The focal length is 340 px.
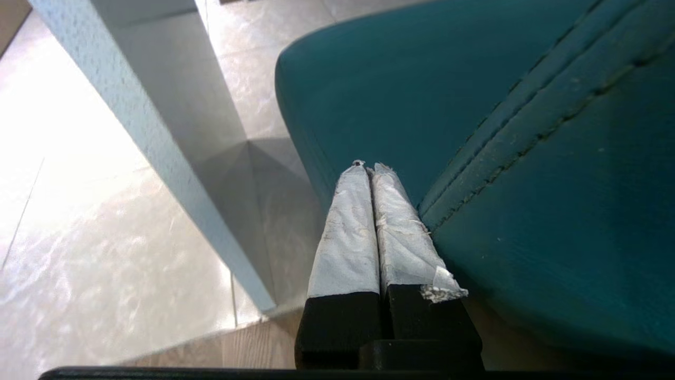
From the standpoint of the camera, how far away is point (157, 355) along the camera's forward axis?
0.774 m

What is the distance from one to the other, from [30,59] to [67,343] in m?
1.560

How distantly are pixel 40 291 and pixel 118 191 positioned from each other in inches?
13.43

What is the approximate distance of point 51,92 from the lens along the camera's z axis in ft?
4.775

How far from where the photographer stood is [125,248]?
95.2 cm

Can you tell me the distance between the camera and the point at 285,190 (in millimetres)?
1070

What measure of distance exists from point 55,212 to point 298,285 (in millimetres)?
807

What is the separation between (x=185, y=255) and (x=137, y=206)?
0.264 meters

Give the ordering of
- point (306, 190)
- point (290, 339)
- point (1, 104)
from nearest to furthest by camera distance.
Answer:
point (290, 339), point (306, 190), point (1, 104)

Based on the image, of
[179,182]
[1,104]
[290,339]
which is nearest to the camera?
[179,182]

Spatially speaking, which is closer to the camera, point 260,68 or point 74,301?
point 74,301

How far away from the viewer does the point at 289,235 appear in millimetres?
967

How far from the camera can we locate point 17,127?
1312mm

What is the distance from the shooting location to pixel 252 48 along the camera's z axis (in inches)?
63.90

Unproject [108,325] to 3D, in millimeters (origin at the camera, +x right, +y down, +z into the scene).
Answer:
(-553, 317, 817)

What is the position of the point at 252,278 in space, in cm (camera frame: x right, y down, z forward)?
(-17.0, 16.9, 68.1)

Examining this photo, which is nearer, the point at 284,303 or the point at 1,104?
the point at 284,303

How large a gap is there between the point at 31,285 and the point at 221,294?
0.508 m

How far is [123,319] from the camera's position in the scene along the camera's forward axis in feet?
2.708

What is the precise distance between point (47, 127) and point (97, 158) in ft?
1.083

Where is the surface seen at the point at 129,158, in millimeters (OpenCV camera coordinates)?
(-723, -124, 1184)

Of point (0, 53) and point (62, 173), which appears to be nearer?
point (62, 173)

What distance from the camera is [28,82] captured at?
150.9 centimetres
